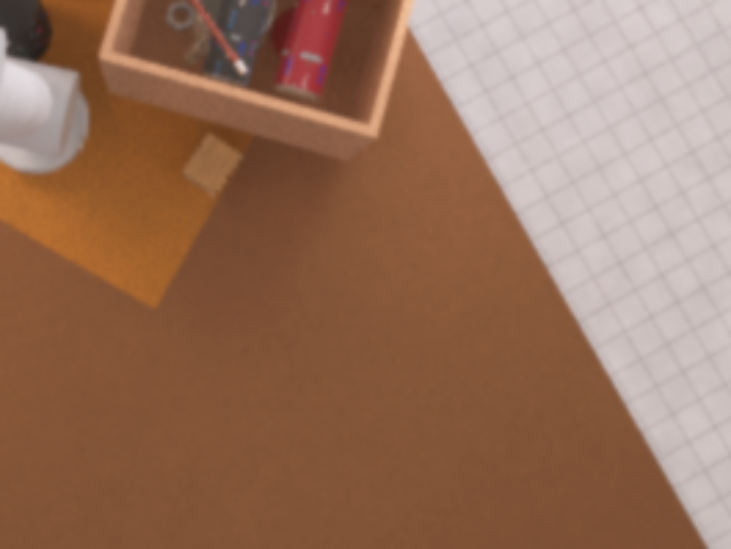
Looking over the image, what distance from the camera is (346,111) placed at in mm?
1521

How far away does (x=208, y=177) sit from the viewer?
4.743 ft

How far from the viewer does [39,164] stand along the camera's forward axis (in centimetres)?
143.3

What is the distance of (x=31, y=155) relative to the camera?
143.2 cm

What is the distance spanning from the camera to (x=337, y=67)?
152.1 cm

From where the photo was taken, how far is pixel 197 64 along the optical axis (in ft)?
4.91

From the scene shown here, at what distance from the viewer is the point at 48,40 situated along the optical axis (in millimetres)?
1448

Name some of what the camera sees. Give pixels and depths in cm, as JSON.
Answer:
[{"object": "block", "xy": [211, 164], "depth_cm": 144.7}, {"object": "can", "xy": [241, 20], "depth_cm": 133.8}]

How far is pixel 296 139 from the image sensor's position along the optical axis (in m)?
1.46
